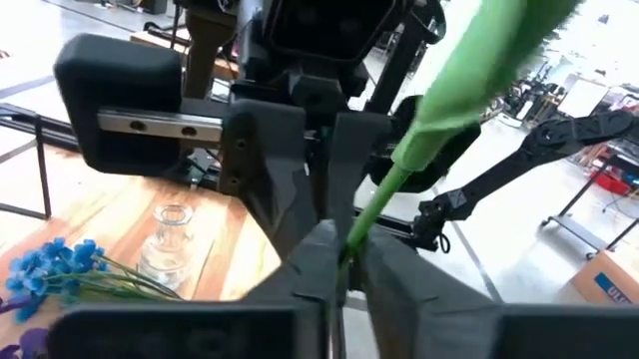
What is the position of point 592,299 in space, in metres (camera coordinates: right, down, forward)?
(2.149, 0.935, 2.536)

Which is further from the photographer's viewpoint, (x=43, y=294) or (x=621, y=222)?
(x=621, y=222)

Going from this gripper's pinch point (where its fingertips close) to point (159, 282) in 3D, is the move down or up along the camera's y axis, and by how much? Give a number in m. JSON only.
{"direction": "down", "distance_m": 0.124}

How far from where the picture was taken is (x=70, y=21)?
12.314 ft

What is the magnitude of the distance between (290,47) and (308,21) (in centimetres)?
1.7

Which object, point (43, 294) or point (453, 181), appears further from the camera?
point (453, 181)

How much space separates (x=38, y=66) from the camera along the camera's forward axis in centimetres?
264.0

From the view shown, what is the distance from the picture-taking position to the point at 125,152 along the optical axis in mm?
148

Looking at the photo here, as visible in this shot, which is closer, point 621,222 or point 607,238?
point 607,238

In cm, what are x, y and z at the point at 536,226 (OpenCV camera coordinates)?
(237.8, 49.7, 354.2)

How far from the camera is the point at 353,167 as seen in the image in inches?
5.77

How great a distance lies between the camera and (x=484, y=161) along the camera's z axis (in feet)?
13.785

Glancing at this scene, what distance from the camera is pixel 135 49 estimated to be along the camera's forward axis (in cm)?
12.7

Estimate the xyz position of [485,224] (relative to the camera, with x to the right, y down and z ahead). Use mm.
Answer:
(1624, 425, 3183)

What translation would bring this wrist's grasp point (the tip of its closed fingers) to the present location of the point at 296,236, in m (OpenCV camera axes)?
(-0.020, 0.003, 0.019)

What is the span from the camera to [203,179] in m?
0.711

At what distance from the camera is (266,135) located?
0.137m

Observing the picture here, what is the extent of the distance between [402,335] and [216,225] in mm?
609

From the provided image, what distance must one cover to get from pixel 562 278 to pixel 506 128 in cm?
296.6

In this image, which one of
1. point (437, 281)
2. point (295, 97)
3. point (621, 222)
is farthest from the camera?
point (621, 222)

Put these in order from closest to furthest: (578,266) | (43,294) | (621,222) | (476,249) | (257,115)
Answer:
(257,115) → (43,294) → (476,249) → (578,266) → (621,222)

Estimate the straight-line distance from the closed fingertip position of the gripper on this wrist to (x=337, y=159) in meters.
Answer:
0.047

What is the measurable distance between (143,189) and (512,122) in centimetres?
561.8

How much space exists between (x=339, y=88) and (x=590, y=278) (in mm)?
3412

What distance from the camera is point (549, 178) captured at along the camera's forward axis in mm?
5208

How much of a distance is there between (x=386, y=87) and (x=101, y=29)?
4.592 metres

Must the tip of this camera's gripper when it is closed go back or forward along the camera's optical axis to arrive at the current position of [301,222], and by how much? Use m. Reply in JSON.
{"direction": "forward", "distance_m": 0.019}
